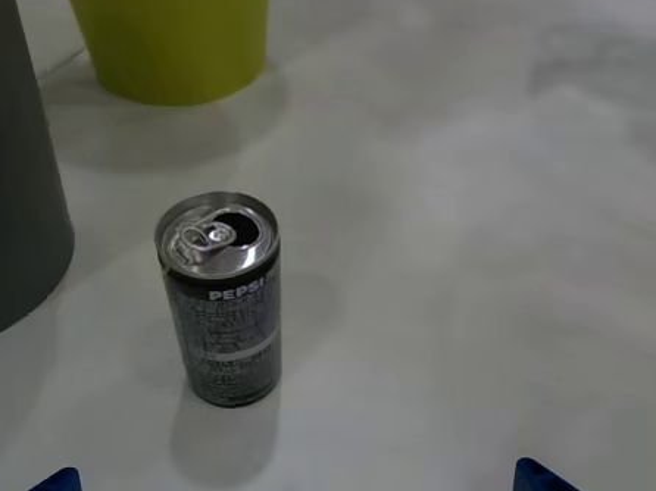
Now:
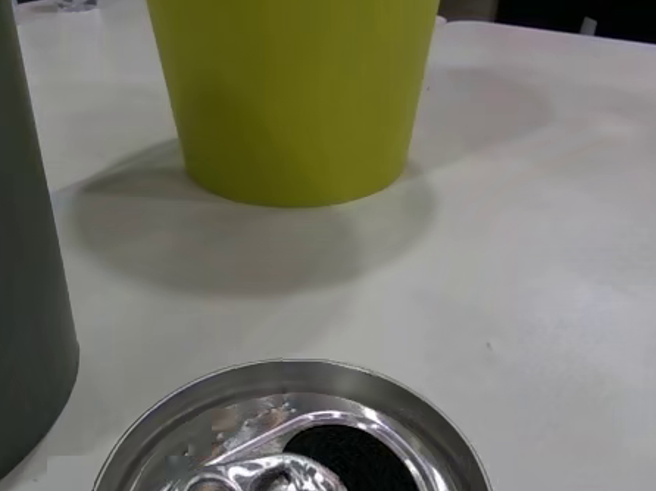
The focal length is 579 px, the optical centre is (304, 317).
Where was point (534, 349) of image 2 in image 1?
[345, 187]
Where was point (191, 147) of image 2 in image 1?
[102, 64]
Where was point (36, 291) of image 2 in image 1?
[53, 183]
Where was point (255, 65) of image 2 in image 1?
[146, 6]
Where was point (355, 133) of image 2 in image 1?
[223, 47]
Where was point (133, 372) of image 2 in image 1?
[106, 228]
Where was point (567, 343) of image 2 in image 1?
[363, 182]
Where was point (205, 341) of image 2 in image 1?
[146, 204]
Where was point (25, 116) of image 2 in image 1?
[34, 82]
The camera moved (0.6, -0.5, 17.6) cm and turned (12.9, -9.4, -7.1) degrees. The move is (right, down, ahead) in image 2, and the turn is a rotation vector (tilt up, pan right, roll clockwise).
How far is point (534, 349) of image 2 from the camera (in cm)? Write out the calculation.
In image 1: (345, 187)
Lens distortion: small
With the camera's turn undone = (345, 187) rotated by (-12.9, 9.4, 7.1) degrees = (448, 330)
Parallax in x = 448 - 534 = -86 px
Pixels from centre = 448 - 304 = 144 px
Depth = (focal length · move right - pixels from centre · move ahead) / parallax = (579 · 0.6 - 144 · 17.6) / (-86) = (347.4 - 2534.4) / (-86) = -2187 / (-86) = 25.4 cm
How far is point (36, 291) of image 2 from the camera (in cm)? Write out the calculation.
In image 1: (53, 183)
Lens distortion: small
With the camera's turn undone = (53, 183) rotated by (-12.9, 9.4, 7.1) degrees = (174, 297)
Parallax in x = 174 - 36 = 138 px
Pixels from centre = 174 - 304 = -130 px
Depth = (focal length · move right - pixels from centre · move ahead) / parallax = (579 · 0.6 - (-130) · 17.6) / 138 = (347.4 - (-2288)) / 138 = 2635.4 / 138 = 19.1 cm
